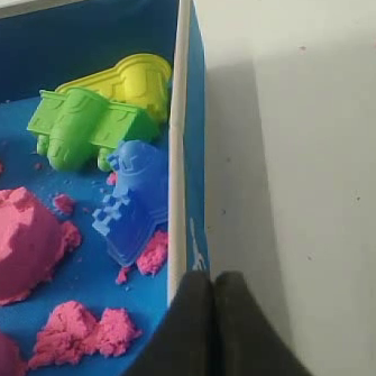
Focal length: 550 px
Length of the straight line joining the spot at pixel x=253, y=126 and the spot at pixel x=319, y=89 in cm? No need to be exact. 6
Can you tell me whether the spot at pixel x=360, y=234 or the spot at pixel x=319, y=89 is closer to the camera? spot at pixel x=360, y=234
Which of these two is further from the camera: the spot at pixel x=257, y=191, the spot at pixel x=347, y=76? spot at pixel x=347, y=76
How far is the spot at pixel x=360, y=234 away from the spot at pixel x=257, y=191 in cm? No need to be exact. 6
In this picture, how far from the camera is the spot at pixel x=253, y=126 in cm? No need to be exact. 36
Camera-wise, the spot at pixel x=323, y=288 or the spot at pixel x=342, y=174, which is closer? spot at pixel x=323, y=288
